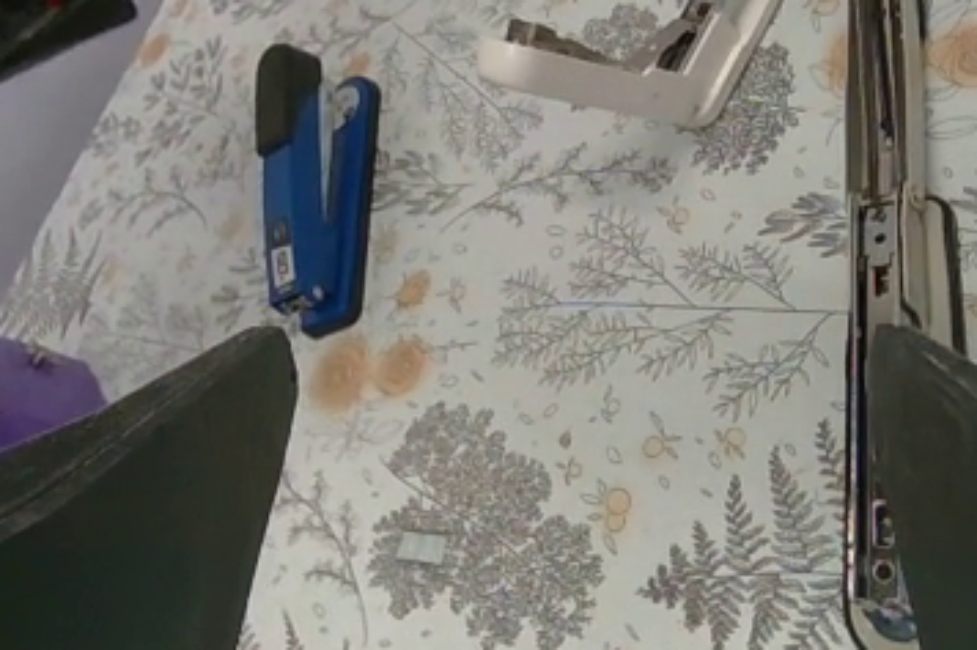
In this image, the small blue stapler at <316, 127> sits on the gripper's left.
